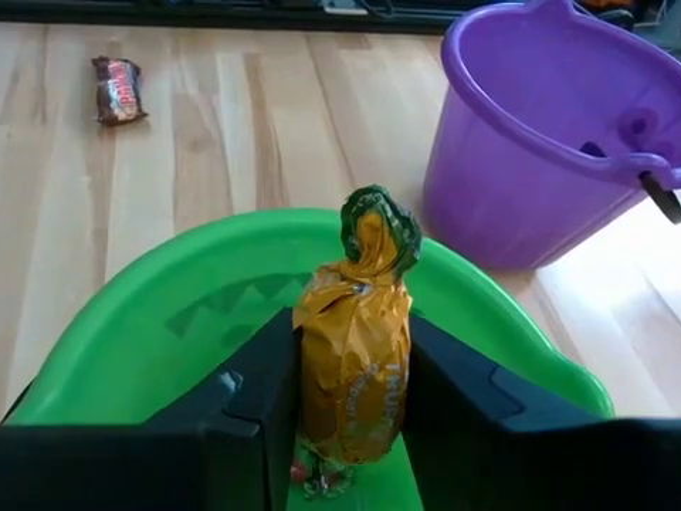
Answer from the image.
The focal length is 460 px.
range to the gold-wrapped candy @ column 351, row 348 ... 8.0 cm
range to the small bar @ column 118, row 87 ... 36.6 cm
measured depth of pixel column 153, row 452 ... 3.5 cm
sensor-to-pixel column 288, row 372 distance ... 7.7 cm
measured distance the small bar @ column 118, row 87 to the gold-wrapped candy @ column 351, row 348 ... 37.3 cm
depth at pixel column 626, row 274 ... 37.5 cm
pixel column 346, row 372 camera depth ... 8.0 cm
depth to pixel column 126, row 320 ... 14.4 cm
